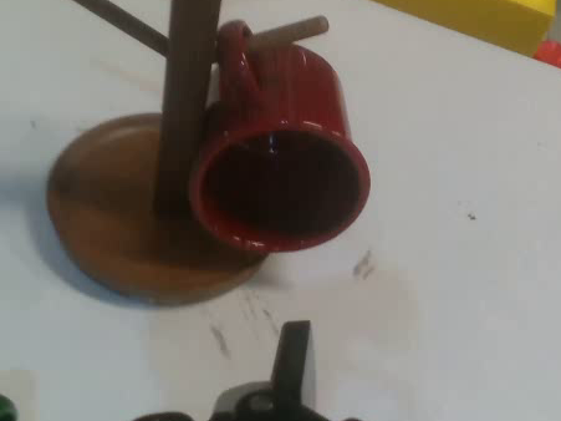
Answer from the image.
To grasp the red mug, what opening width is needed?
0.084 meters
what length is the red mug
0.119 meters
